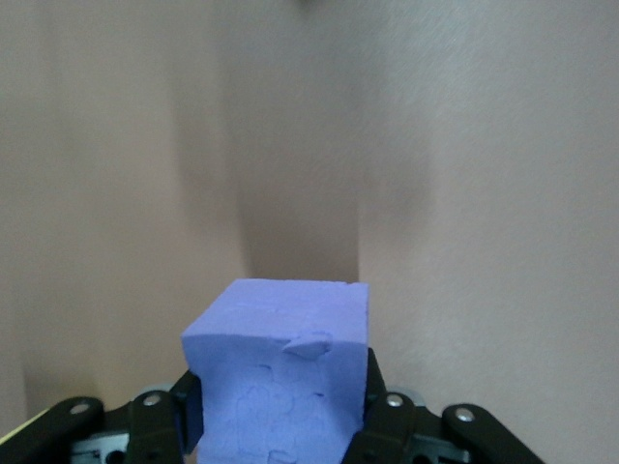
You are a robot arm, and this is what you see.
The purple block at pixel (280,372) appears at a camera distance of 0.12 meters.
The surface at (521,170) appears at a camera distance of 0.19 meters.
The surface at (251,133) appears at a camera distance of 0.22 meters.
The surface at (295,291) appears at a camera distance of 0.15 meters.
